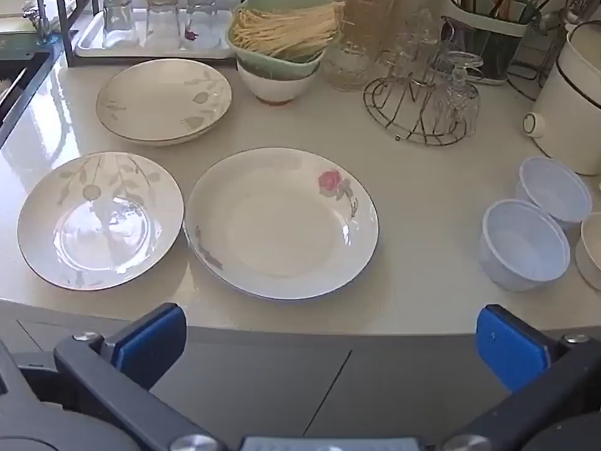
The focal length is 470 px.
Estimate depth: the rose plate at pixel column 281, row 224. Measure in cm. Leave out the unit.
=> 50.4
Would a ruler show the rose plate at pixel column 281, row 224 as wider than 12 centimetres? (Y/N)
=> Y
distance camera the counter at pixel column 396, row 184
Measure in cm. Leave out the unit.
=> 58.6
